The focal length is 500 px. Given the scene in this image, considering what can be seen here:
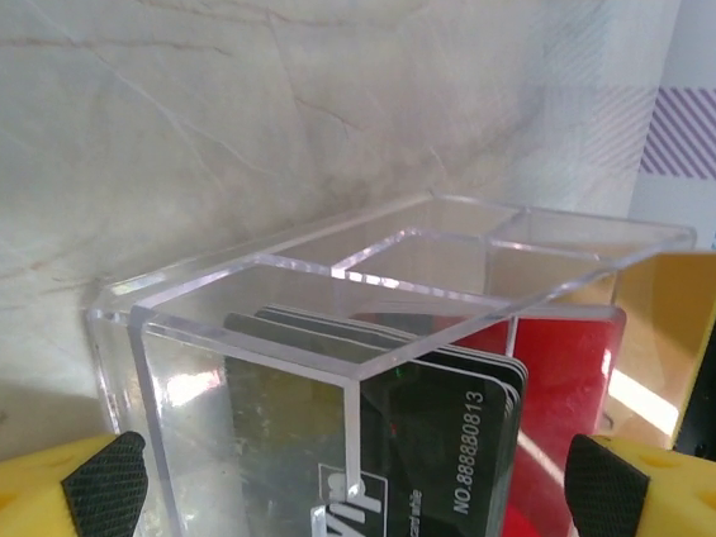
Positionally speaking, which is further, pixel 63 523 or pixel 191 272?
pixel 191 272

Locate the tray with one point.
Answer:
[333, 272]

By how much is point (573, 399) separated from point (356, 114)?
0.297 feet

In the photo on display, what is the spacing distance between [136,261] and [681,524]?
0.09 meters

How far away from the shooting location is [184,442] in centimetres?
10.4

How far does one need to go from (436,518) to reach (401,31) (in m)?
0.12

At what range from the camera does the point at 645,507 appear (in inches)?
2.73

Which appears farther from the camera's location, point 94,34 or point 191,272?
point 191,272

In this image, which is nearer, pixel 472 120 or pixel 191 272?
pixel 191 272

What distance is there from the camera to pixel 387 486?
0.361 feet

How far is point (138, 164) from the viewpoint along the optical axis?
0.278 ft

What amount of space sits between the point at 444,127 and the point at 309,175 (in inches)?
2.57

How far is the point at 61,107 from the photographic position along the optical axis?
73mm

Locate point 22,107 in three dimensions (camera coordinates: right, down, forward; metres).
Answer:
(-0.047, -0.023, 0.069)

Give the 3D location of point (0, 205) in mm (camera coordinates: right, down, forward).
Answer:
(-51, -9, 70)

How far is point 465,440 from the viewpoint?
0.10 m

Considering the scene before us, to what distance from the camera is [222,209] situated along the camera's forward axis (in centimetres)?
10.1

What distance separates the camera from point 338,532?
116mm
